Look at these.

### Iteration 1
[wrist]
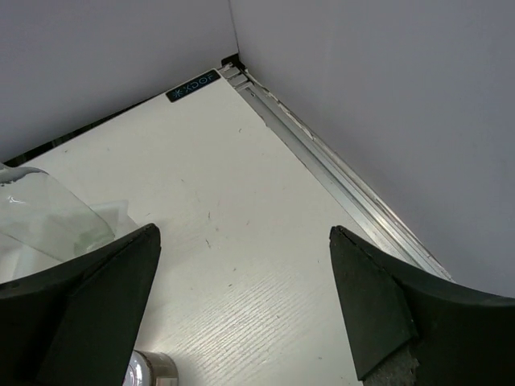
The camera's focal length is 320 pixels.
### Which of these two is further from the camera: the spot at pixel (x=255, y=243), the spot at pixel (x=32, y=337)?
the spot at pixel (x=255, y=243)

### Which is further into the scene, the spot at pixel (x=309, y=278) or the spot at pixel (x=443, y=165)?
the spot at pixel (x=309, y=278)


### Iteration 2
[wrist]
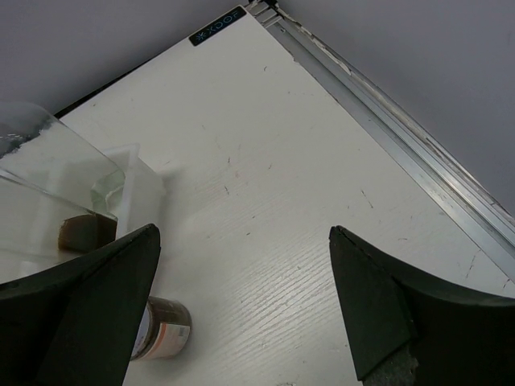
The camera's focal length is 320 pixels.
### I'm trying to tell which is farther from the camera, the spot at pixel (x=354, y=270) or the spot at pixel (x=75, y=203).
the spot at pixel (x=75, y=203)

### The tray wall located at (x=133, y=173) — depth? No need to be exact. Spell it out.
thirty-seven centimetres

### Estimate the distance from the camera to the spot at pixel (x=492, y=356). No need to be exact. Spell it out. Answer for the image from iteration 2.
five centimetres

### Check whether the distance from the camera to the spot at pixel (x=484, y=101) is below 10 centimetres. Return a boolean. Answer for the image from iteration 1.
false


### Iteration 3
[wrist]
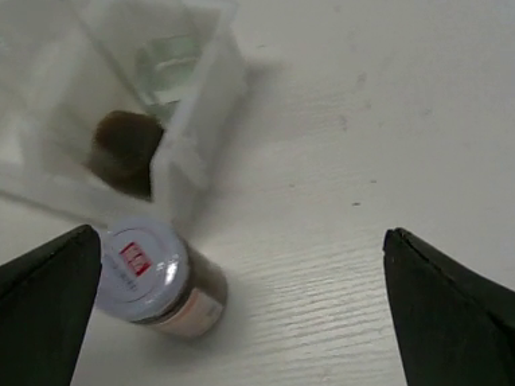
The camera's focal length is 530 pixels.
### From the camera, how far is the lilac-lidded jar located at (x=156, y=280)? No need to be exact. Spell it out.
thirty centimetres

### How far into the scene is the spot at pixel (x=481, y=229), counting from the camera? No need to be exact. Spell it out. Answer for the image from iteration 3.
thirty-six centimetres

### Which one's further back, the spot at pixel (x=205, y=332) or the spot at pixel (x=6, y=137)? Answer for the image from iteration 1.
the spot at pixel (x=6, y=137)

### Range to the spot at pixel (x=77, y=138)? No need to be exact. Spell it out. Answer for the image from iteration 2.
thirty-two centimetres

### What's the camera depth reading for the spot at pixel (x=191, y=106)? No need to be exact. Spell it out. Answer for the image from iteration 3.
thirty-seven centimetres

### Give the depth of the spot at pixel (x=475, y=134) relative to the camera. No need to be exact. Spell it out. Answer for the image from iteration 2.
thirty-four centimetres

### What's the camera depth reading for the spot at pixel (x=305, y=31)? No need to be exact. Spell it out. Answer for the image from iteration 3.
forty-six centimetres

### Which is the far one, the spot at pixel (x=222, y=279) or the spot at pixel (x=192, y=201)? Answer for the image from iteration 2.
the spot at pixel (x=192, y=201)

